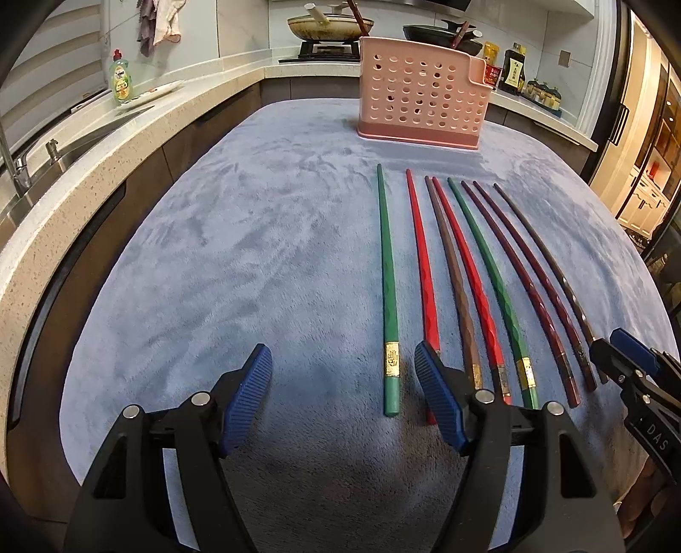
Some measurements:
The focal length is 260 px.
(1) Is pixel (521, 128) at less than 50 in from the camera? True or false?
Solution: true
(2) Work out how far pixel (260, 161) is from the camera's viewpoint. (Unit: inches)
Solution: roughly 10.7 in
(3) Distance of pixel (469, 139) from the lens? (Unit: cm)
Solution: roughly 31.6 cm
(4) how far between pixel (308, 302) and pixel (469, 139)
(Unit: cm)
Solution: roughly 34.2 cm
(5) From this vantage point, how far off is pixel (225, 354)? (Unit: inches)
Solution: roughly 5.2 in
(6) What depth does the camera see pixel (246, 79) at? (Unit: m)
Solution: roughly 0.480 m
